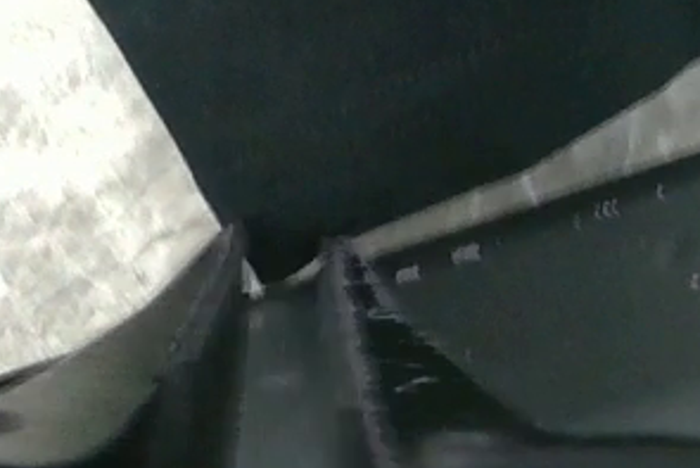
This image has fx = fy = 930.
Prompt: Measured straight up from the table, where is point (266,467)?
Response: 0 mm

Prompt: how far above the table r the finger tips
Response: 17 mm

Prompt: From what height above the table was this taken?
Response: 158 mm

